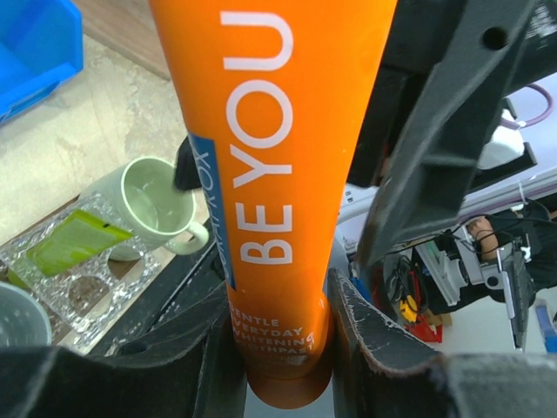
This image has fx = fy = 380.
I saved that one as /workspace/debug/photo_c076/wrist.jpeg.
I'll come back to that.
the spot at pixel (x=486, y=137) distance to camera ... 5.3 inches
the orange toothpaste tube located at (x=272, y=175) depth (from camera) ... 2.4 inches
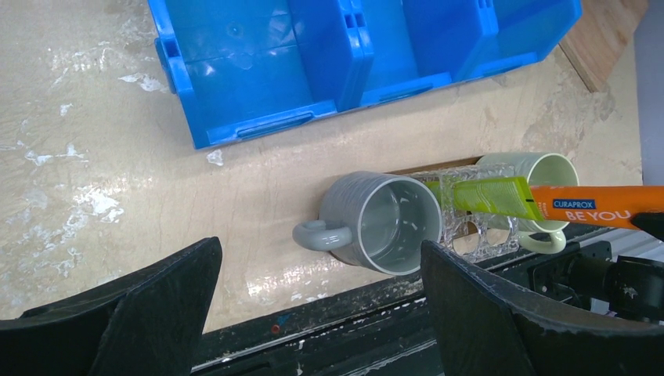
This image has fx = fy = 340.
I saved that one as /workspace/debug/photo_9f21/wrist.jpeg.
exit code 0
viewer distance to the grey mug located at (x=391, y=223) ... 15.2 inches
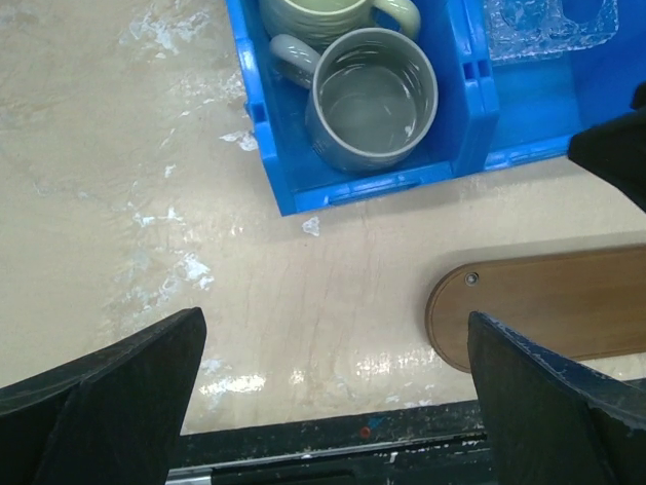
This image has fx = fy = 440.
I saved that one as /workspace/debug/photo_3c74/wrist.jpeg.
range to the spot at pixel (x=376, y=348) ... 16.2 inches
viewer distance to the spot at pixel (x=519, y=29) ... 12.6 inches
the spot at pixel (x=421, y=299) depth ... 16.1 inches
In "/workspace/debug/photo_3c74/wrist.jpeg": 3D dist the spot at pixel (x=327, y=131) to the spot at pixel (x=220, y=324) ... 8.0 inches
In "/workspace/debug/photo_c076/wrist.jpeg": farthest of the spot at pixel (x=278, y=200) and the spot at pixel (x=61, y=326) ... The spot at pixel (x=61, y=326)
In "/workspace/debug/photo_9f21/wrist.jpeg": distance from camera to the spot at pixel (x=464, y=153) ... 18.8 inches
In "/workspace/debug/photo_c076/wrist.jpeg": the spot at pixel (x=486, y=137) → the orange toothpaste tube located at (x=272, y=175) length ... 4.4 inches
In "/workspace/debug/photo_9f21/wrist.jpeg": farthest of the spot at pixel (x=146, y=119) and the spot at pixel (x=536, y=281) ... The spot at pixel (x=536, y=281)
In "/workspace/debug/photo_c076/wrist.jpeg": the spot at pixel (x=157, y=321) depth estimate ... 19.5 inches
